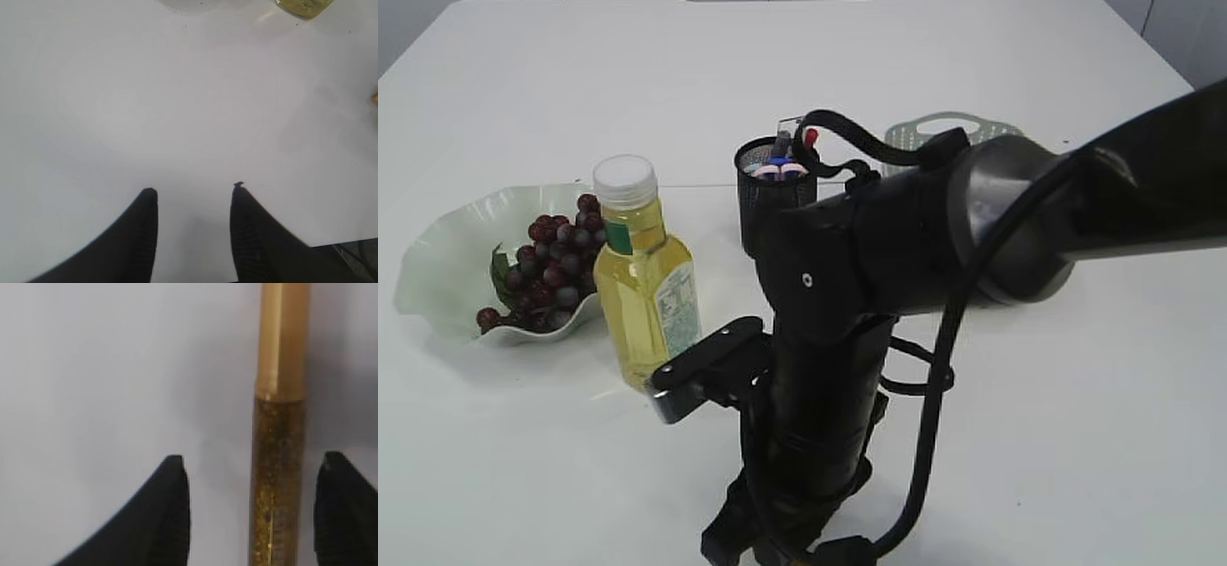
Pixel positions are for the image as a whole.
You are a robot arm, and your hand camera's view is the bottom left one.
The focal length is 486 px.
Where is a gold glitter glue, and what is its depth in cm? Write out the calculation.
Pixel: (277, 504)
Edge pixels: (252, 444), (303, 446)
Span in pixels = sqrt((303 - 252)^2 + (446 - 444)^2) = 51 px
Physical span: about 1.4 cm
Distance = focal length * physical span / span in pixels = 486 * 1.4 / 51 = 13.3 cm
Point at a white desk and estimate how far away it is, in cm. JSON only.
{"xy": [54, 296], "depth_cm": 14.0}
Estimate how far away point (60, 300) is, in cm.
14.0
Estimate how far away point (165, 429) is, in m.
0.147
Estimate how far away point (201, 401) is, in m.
0.142
